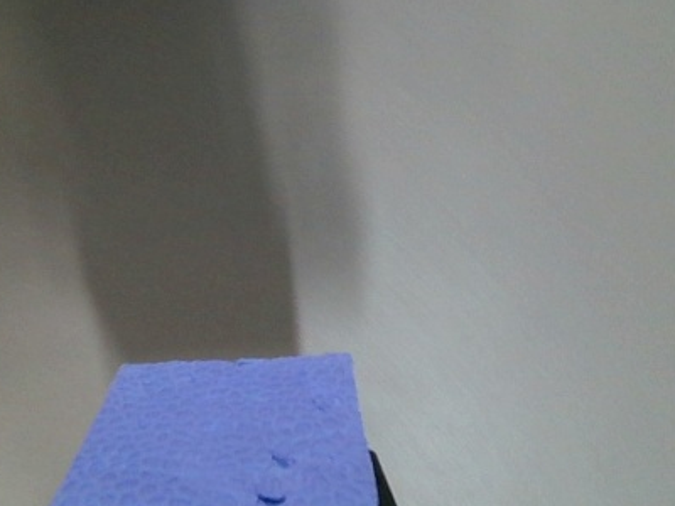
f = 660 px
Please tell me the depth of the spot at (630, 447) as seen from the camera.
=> Its depth is about 25.2 cm.
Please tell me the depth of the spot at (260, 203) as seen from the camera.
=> Its depth is about 22.5 cm.
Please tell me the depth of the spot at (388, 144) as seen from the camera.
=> Its depth is about 22.5 cm.
